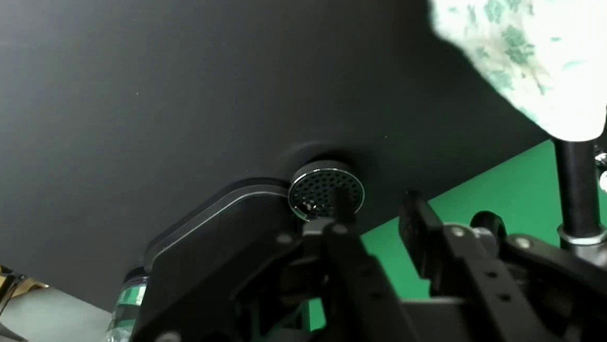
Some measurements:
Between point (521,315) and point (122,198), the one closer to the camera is point (521,315).
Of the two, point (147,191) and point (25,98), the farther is point (147,191).
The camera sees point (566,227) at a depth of 9.8 inches.
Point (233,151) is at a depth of 17.6 inches.
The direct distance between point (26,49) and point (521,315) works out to 17.3 inches.
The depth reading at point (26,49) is 14.3 inches.
